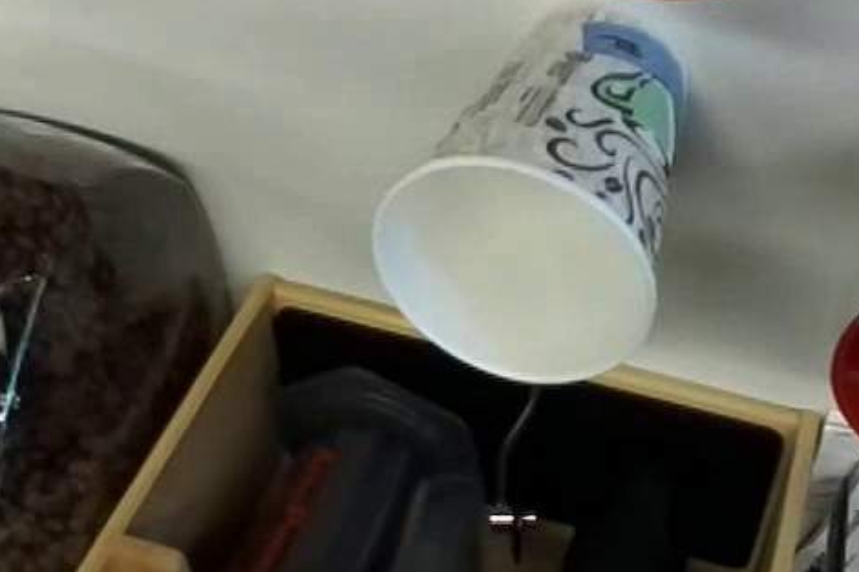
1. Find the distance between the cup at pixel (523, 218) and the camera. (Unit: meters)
approx. 0.395 meters
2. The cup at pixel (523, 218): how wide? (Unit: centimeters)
approx. 7.7 centimeters
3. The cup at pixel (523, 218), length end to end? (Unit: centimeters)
approx. 12.4 centimeters
